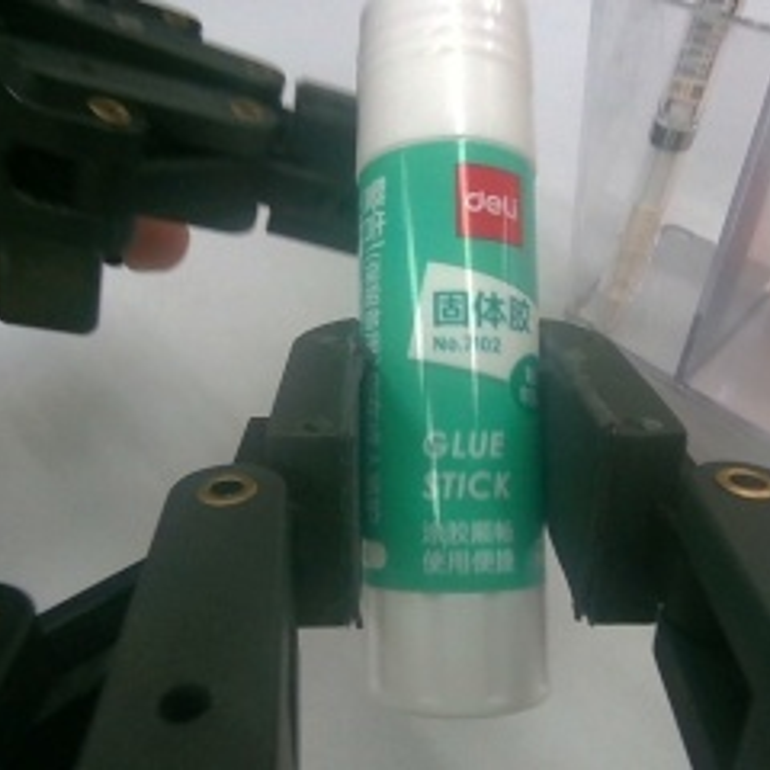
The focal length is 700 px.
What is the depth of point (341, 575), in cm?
6.9
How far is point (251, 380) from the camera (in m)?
0.217
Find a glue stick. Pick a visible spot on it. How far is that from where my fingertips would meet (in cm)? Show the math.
Where the fingertips would meet: at (451, 425), depth ≈ 11.2 cm
Glue stick: at (447, 171), depth ≈ 8.0 cm
Ahead = object depth - fingertip depth = 8.0 - 11.2 = -3.2 cm
Right of the fingertips ≈ -0.3 cm
Down from the fingertips ≈ -3.1 cm
Straight-line distance = √(ahead² + right² + down²) = √((-3.2)² + (-0.3)² + (-3.1)²) = 4.5 cm
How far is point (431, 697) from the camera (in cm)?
7.4
